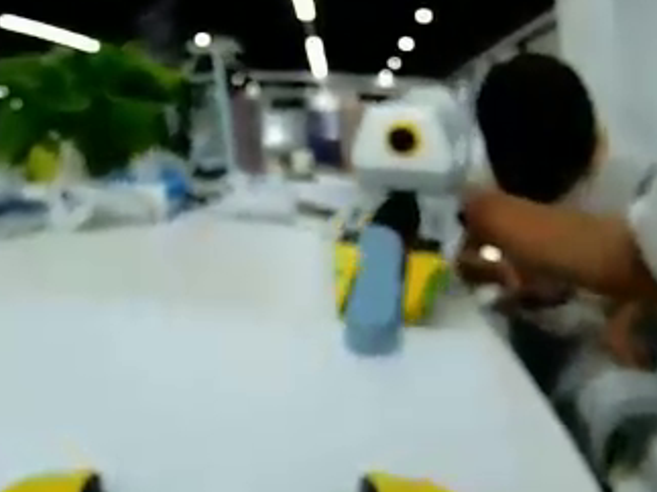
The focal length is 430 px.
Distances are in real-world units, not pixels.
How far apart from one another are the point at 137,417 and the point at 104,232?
0.376 m

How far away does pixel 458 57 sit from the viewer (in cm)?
566.4

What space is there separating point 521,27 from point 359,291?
549.3 centimetres

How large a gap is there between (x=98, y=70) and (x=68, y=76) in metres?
0.050

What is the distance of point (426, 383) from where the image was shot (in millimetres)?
196

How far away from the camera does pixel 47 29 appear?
416.1 cm

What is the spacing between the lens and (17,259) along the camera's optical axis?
334mm

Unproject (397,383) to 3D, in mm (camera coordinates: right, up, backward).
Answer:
(34, -63, -194)

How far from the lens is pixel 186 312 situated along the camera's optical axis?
255 mm

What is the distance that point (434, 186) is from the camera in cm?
32.6

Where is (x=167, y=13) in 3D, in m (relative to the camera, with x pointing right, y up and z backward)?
(-0.691, 1.110, -1.715)

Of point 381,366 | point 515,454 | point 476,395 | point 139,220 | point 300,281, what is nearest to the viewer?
point 515,454

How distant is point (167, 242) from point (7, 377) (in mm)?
287

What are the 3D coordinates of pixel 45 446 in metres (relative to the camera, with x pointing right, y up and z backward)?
(-0.097, -0.071, -0.116)

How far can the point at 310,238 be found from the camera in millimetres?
490

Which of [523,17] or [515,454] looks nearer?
[515,454]

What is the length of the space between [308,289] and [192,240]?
0.188 metres

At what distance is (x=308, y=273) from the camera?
0.357m

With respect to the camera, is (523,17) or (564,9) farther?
(523,17)

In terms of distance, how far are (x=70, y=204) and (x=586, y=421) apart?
0.634 meters

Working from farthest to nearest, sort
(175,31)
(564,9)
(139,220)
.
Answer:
(564,9) → (175,31) → (139,220)

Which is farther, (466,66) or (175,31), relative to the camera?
(466,66)

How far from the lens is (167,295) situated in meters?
0.280
